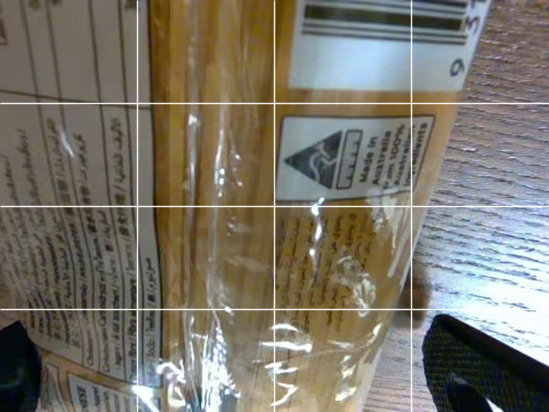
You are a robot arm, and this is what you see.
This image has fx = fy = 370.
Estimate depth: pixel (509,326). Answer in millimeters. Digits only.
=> 106
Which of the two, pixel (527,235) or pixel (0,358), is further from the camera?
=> pixel (527,235)
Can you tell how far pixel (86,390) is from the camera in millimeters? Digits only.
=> 74
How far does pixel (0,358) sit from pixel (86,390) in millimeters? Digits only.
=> 18
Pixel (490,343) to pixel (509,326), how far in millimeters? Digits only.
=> 33
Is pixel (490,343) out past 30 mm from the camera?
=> Yes
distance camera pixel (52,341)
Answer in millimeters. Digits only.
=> 73
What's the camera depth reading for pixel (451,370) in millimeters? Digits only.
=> 85
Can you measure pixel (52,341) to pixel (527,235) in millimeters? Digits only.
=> 111
